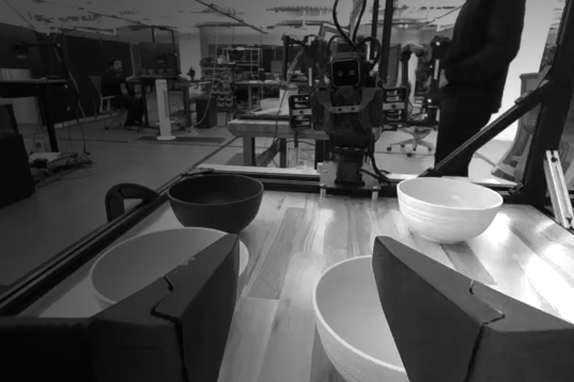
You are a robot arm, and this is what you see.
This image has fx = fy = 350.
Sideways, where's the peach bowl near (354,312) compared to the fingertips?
Maybe 2 inches to the right.

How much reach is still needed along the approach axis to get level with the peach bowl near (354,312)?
The peach bowl near (354,312): 7 inches.

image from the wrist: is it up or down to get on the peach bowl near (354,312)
Down.

